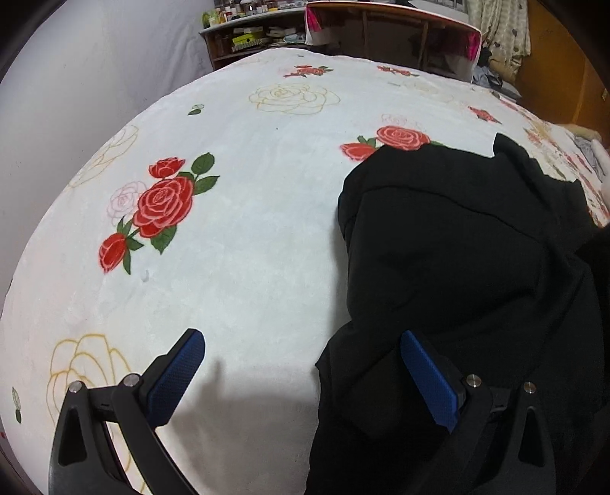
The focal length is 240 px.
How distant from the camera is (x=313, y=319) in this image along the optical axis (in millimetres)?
162

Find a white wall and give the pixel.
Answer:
(76, 76)

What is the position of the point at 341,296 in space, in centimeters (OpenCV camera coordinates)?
(2.9, 2.5, 17.1)

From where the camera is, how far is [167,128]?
30.9 centimetres

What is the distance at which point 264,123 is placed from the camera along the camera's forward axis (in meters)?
0.32

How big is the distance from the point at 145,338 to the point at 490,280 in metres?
0.25

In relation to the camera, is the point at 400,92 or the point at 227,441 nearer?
the point at 227,441

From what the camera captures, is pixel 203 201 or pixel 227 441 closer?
pixel 227 441

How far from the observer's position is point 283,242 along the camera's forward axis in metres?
0.20

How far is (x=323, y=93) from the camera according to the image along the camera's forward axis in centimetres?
38.9

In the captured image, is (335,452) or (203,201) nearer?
(335,452)

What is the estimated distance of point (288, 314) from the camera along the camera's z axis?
0.17 m

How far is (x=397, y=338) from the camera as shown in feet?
0.34

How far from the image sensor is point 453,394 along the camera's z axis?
0.06m

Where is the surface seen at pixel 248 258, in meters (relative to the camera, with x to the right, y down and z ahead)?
(-0.044, -0.003, 0.191)

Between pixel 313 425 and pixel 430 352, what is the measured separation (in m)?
0.09

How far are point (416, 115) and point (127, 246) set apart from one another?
490mm

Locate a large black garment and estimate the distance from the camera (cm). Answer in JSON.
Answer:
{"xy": [469, 266], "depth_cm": 10.2}

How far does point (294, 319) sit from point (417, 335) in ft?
0.30

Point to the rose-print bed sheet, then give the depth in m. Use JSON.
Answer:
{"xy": [248, 228], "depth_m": 0.208}
